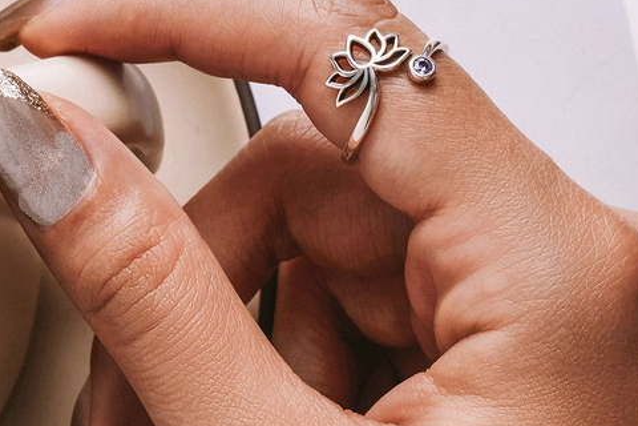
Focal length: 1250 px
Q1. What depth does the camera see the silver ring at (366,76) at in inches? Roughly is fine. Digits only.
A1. 7

